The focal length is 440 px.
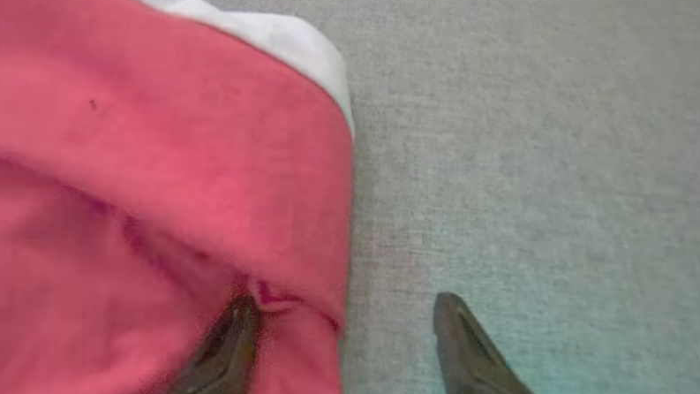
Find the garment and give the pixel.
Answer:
(37, 225)

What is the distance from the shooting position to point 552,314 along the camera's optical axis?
112 millimetres

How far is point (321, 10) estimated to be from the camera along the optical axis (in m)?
0.186

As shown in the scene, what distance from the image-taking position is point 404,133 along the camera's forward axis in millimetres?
152

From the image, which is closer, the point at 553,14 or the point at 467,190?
the point at 467,190

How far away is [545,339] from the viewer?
10.7 centimetres

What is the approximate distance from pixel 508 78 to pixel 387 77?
44 mm

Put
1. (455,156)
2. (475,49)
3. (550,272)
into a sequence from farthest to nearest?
(475,49), (455,156), (550,272)

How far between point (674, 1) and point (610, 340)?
6.81 inches

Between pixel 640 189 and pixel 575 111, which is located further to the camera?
pixel 575 111

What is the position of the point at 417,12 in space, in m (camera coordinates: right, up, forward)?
(0.028, 0.076, 0.197)

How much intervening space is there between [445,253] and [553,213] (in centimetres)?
3.6

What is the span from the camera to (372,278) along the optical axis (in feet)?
0.380

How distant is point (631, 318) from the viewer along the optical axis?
0.363 ft

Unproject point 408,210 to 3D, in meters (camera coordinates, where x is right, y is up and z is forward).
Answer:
(0.017, -0.004, 0.132)

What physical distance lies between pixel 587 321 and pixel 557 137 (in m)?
0.065

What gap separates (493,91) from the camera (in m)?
0.165

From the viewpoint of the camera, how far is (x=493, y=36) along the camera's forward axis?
18.7cm
